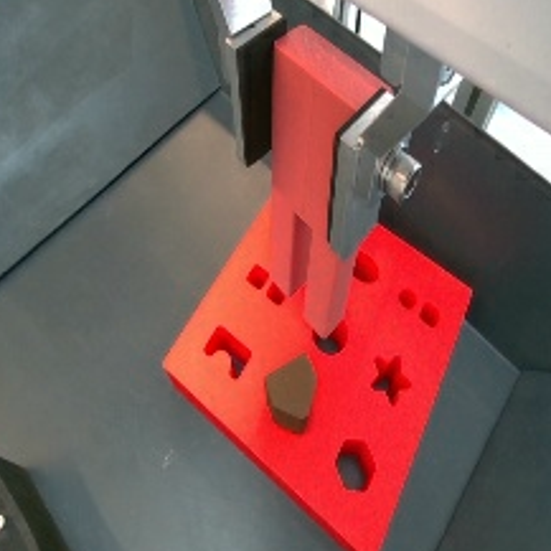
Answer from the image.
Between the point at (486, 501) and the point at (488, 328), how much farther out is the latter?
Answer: 7.5 centimeters
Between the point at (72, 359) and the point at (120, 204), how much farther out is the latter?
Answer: 7.8 centimeters
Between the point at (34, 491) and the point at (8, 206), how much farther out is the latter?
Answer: 8.8 centimeters
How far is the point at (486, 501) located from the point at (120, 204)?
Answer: 48.3 centimeters
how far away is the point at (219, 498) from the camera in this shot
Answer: 38.8 centimeters
